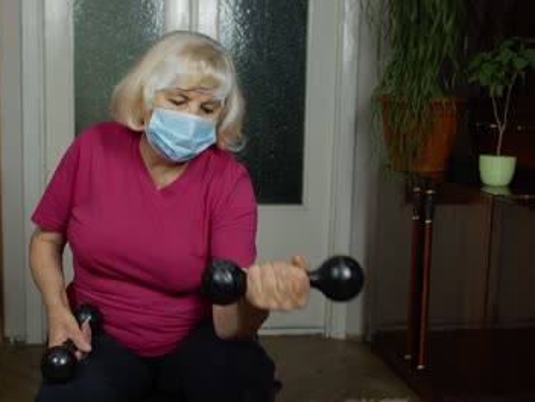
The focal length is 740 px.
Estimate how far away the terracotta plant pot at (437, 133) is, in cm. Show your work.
Edge pixels: (380, 102), (461, 102)
Actual size ≈ 25.8 cm
Apparent size = 461 - 380 = 81 px
Distance = focal length · actual size / apparent size = 740 · 25.8 / 81 = 235.7 cm
